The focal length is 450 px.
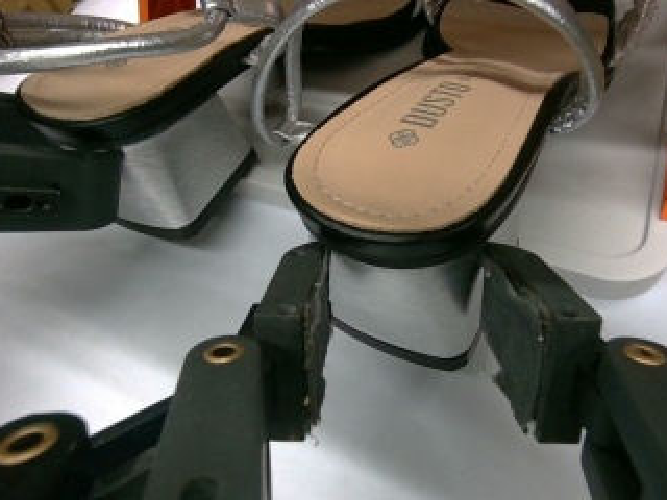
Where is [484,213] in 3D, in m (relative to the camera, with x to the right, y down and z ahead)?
(0.029, -0.007, 0.084)

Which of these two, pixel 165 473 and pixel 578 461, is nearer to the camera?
pixel 165 473

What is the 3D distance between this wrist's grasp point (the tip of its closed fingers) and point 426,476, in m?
0.061

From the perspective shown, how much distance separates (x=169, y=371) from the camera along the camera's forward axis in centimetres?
16.2

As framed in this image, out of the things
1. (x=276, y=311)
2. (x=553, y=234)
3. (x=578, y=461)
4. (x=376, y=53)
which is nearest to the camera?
(x=276, y=311)

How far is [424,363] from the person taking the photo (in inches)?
5.15

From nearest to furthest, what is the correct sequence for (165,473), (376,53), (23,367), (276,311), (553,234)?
(165,473) < (276,311) < (553,234) < (23,367) < (376,53)

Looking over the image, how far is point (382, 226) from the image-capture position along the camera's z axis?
3.34 inches

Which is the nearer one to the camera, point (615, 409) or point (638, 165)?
point (615, 409)

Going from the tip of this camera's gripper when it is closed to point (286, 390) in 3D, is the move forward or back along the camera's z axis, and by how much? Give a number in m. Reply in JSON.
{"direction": "back", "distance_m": 0.038}

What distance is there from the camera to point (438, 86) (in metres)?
0.124

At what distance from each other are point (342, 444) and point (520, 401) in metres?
0.074

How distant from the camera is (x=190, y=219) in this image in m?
0.170

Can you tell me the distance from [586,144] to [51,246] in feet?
0.753

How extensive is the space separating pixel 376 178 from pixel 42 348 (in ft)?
0.506

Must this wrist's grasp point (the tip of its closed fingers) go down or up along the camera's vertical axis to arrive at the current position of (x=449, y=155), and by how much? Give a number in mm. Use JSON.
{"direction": "up", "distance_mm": 27}

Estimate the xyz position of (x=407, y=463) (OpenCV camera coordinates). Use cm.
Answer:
(2.2, 6.2, 13.0)

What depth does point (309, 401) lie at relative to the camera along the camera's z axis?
0.074 meters

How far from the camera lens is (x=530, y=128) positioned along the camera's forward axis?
9.9 centimetres

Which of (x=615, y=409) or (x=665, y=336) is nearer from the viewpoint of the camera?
(x=615, y=409)

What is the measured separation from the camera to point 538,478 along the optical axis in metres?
0.120

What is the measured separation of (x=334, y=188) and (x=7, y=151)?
91 mm

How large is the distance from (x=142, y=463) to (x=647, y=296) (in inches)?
5.96

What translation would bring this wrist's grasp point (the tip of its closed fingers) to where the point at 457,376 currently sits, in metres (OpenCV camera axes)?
(0.022, 0.033, 0.029)

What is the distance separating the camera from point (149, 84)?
14.4 cm

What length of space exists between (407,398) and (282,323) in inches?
3.30

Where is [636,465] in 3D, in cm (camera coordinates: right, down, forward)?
(3.7, 2.6, 5.2)
